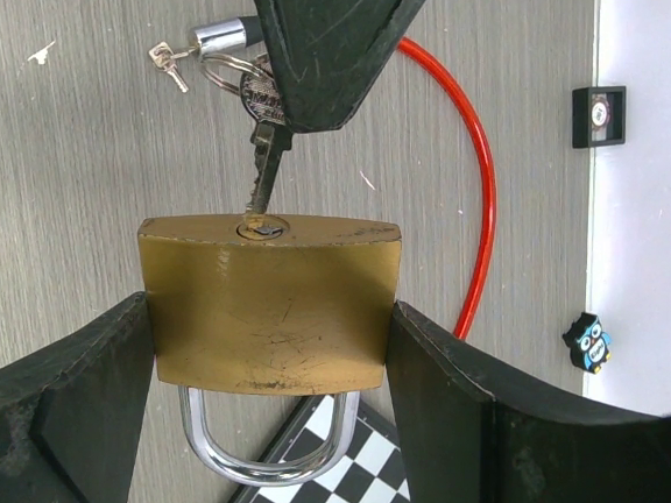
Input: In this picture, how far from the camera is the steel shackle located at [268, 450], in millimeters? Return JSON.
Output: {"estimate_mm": 460}
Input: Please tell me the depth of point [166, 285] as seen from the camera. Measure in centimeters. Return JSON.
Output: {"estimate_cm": 12.8}
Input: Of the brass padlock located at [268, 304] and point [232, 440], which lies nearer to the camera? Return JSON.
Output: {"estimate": "brass padlock located at [268, 304]"}
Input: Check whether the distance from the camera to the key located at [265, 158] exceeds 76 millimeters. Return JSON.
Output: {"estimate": true}
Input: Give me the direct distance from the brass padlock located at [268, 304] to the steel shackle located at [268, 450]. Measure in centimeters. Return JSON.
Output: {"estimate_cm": 37.5}
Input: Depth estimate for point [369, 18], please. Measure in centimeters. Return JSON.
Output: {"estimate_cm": 9.5}
